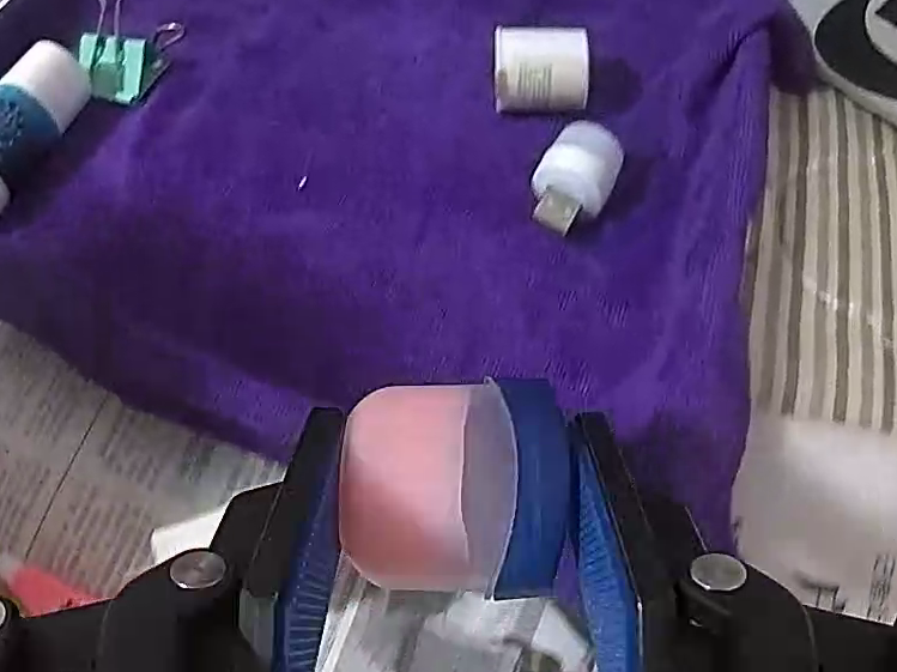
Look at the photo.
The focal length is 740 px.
Question: A point one quarter of the way from the green binder clip toward the white roll lies on which side of the green binder clip, right or left?
(1) left
(2) right
Answer: 2

Question: Sliding the green binder clip straight sideways out of the frame, which way is the longer trip, left or right?
(1) right
(2) left
Answer: 1

